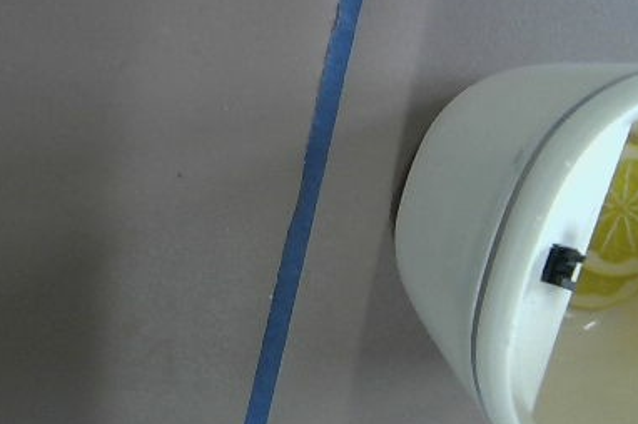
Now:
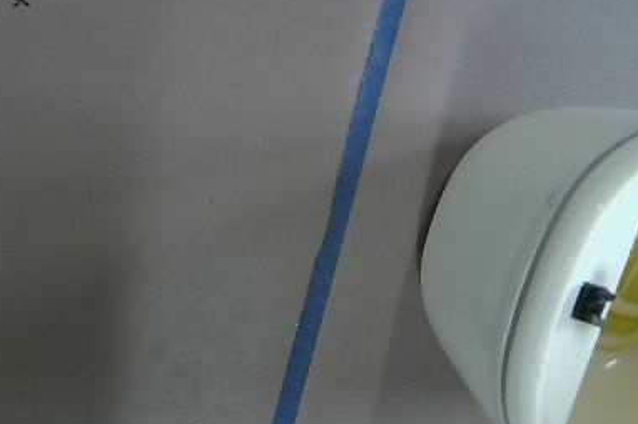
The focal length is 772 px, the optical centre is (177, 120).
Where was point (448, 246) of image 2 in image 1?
[420, 211]
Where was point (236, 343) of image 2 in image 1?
[210, 318]
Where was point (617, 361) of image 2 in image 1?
[596, 322]
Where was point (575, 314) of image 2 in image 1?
[545, 277]
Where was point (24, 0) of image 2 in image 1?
out of view
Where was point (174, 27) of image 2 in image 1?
out of view
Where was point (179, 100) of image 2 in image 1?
[142, 72]
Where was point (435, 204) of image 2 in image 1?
[408, 169]
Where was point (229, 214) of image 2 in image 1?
[198, 187]
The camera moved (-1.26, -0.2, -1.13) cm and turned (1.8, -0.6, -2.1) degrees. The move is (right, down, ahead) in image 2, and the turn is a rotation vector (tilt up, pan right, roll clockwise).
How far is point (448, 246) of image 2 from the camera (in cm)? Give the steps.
In image 1: (420, 211)
Lens distortion: small
Corrected for the turn = (420, 211) rotated by (-1.8, 0.6, 2.1) degrees = (426, 245)
Parallax in x = 426 - 448 = -22 px
Pixels from centre = 426 - 177 = 249 px
Depth = (focal length * move right - pixels from centre * move ahead) / parallax = (772 * (-1.26) - 249 * (-1.13)) / (-22) = (-972.72 - (-281.37)) / (-22) = -691.35 / (-22) = 31.4 cm
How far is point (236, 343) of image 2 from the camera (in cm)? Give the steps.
In image 1: (210, 318)
Lens distortion: small
Corrected for the turn = (210, 318) rotated by (-1.8, 0.6, 2.1) degrees = (211, 345)
Parallax in x = 211 - 236 = -25 px
Pixels from centre = 211 - 177 = 34 px
Depth = (focal length * move right - pixels from centre * move ahead) / parallax = (772 * (-1.26) - 34 * (-1.13)) / (-25) = (-972.72 - (-38.42)) / (-25) = -934.3 / (-25) = 37.4 cm
